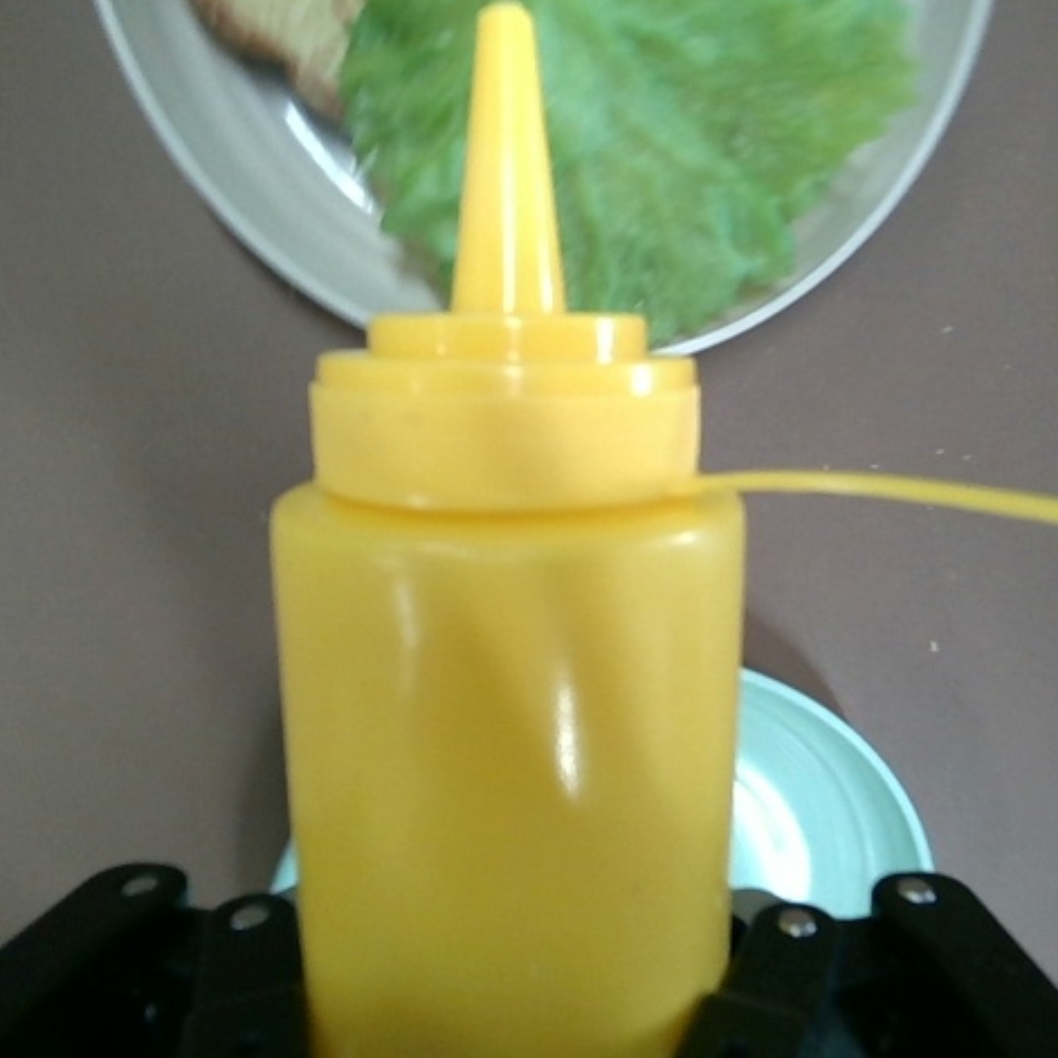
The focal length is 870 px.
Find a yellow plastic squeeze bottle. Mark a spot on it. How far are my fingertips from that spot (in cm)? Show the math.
Where the fingertips would meet: at (550, 839), depth ≈ 16.4 cm
Yellow plastic squeeze bottle: at (508, 603), depth ≈ 7.5 cm
Forward = object depth - fingertip depth = 7.5 - 16.4 = -8.9 cm
Right of the fingertips ≈ 0.2 cm
Down from the fingertips ≈ -5.3 cm
Distance = √(forward² + right² + down²) = √((-8.9)² + 0.2² + (-5.3)²) = 10.4 cm
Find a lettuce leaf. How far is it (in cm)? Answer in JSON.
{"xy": [708, 102], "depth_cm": 18.7}
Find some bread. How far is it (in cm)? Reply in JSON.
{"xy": [290, 23], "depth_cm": 18.7}
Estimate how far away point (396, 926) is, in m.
0.08
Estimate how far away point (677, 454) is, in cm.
8.8
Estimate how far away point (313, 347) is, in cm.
22.9
